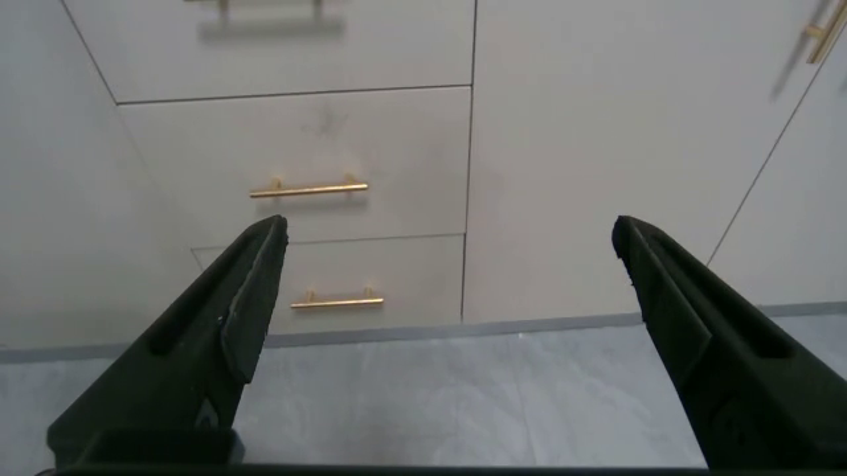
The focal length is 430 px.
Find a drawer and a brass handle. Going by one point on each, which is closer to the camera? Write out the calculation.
Drawer: at (172, 53), depth ≈ 46.1 cm
Brass handle: at (363, 302), depth ≈ 73.4 cm
Comparison: 46.1 < 73.4
Answer: drawer
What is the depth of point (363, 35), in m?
0.457
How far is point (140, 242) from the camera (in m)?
0.642
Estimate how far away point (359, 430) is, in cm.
73.6
